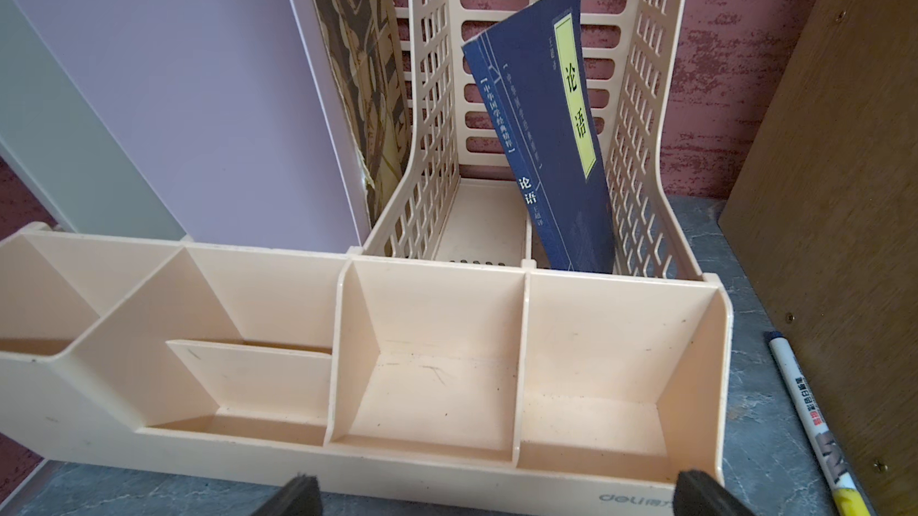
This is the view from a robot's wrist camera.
Q1. Is the fingertip distance to the yellow-capped marker at (832, 469) shorter than 10 inches?
A1. Yes.

